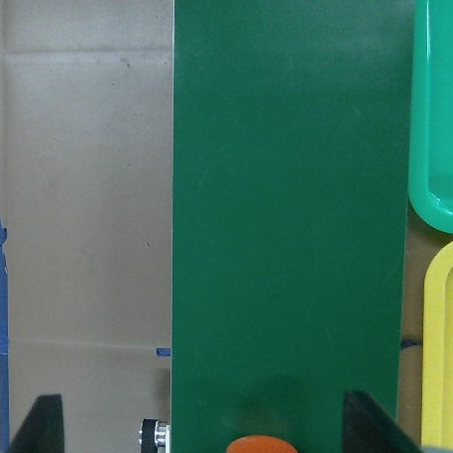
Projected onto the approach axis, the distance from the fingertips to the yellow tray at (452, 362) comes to 191 millimetres.
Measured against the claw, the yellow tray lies right.
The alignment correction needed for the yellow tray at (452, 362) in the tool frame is 210 millimetres right and 57 millimetres down.
